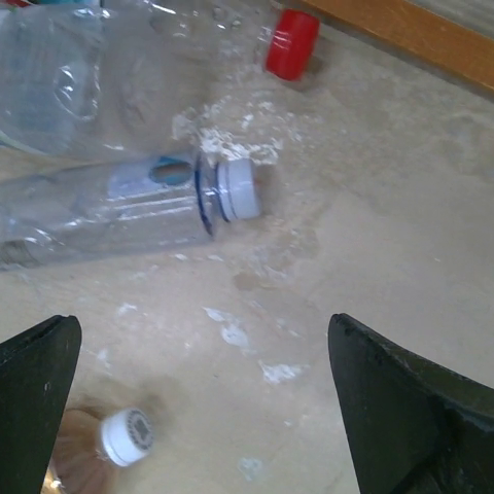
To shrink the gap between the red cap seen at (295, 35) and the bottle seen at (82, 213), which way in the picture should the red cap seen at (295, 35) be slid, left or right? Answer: left
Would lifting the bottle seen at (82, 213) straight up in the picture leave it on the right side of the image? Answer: no
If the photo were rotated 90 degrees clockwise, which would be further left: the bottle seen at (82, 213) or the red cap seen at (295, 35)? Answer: the bottle
